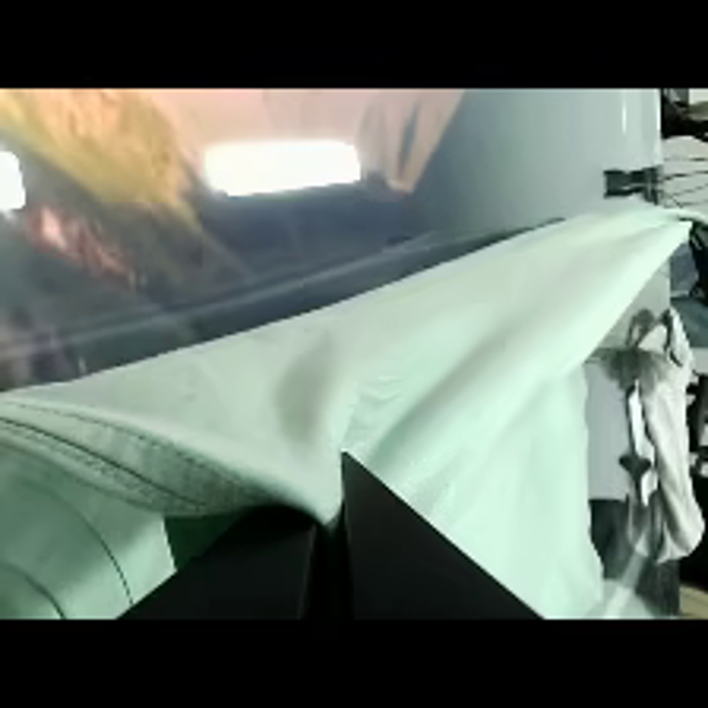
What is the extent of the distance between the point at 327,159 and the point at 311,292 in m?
0.07

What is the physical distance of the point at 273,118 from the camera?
350 mm

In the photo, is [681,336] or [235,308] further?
[681,336]

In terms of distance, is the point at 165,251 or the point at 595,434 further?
the point at 595,434

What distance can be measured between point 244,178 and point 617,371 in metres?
0.68

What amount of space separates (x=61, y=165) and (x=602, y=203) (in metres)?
0.63

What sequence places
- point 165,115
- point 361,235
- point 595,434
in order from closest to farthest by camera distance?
point 165,115 → point 361,235 → point 595,434

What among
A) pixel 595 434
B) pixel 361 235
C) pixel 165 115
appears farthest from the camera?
pixel 595 434

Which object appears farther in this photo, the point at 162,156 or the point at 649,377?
the point at 649,377

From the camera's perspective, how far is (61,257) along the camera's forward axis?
269mm

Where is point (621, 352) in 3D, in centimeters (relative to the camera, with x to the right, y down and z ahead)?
(34.4, -1.6, 89.7)

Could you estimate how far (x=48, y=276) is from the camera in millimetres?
265

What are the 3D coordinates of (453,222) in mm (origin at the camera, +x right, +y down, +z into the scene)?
(82, -95, 501)

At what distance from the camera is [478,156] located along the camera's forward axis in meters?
0.53

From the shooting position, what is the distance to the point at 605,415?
0.85m

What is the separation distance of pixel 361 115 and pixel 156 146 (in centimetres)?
14.9

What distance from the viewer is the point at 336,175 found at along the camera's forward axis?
1.289ft

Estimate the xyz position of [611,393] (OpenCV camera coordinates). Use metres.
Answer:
(0.321, 0.031, 0.865)

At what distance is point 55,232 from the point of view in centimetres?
26.6

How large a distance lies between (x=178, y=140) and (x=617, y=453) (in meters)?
0.74

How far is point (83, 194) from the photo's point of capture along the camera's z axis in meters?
0.27

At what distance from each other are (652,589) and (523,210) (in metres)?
0.70

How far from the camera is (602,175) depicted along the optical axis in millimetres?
768
